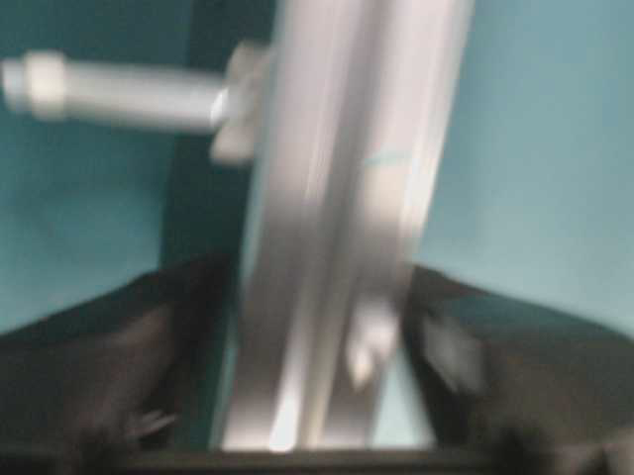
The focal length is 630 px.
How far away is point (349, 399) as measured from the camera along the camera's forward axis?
127 mm

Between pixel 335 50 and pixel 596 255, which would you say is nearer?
pixel 335 50

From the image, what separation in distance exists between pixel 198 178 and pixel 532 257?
0.299 feet

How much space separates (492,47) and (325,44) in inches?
2.47

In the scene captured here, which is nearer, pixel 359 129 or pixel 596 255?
pixel 359 129

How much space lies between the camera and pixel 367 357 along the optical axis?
4.94 inches

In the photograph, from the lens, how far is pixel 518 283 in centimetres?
17.1

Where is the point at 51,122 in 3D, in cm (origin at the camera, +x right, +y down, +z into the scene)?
(-6.4, -2.8, 15.8)

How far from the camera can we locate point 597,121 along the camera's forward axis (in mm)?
161

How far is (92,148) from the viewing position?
0.160 metres

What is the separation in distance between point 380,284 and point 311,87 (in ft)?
0.130

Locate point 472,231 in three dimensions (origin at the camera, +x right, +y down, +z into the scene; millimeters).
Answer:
(44, -1, 167)

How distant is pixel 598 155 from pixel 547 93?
2.2cm

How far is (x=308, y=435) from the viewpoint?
0.420 ft

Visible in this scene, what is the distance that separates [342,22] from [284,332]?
59 mm

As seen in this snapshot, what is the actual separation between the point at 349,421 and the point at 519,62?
0.097 meters

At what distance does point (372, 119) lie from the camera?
116mm

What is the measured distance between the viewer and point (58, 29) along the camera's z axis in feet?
0.492

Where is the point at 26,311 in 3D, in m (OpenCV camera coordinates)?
(-0.074, 0.021, 0.168)

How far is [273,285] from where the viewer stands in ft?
0.395

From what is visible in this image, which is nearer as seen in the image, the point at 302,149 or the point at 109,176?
the point at 302,149
